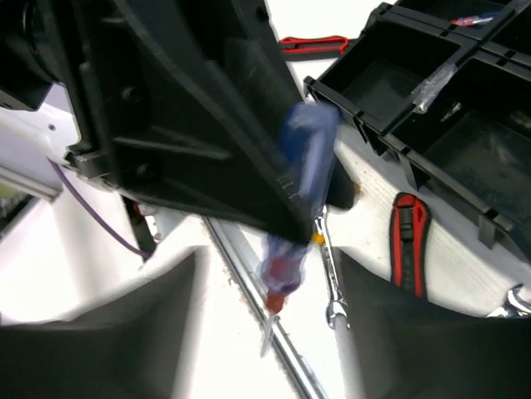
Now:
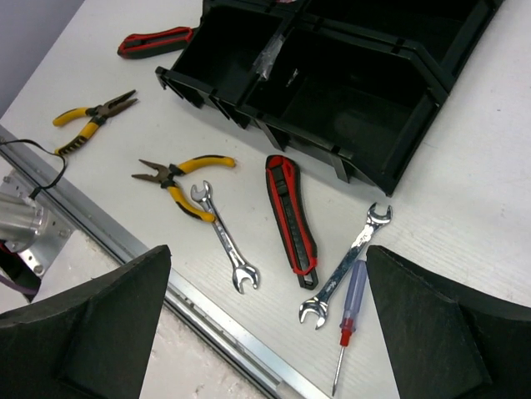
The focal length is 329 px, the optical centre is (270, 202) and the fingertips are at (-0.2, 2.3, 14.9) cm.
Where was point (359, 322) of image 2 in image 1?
out of view
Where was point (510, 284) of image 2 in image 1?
out of view
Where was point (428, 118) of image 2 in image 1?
out of view
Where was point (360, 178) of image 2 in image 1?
[509, 248]
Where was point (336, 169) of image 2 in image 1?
[481, 230]
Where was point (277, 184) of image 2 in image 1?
[402, 226]
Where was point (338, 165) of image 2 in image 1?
[487, 230]
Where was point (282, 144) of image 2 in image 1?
[418, 184]
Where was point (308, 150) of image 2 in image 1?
[448, 198]
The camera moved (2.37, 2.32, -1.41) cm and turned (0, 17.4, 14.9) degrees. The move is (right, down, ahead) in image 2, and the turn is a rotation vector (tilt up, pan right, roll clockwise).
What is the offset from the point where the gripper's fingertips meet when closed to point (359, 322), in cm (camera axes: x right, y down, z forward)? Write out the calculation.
In image 1: out of view, so can't triangulate
Depth by eye: about 31.9 cm
Right of the camera = (x - centre x) * depth / focal length = (359 - 270) * 31.9 / 329 = 8.6 cm
Down from the camera = (y - centre y) * depth / focal length = (322 - 202) * 31.9 / 329 = 11.6 cm
From the fingertips = (right, down, depth) - fingertips = (8.6, 11.6, 31.9) - (-0.2, 2.3, 14.9) = (8.8, 9.3, 17.0) cm
Would closing now pinch that exact spot? no
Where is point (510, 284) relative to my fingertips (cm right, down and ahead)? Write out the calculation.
In image 1: out of view, so can't triangulate
Depth by eye: about 28.7 cm
Right of the camera: about 21.2 cm
Down from the camera: about 7.2 cm
From the fingertips = (right, down, depth) - fingertips = (21.2, 7.2, 28.7) - (-0.2, 2.3, 14.9) = (21.4, 4.9, 13.8) cm
Would closing now pinch that exact spot? no
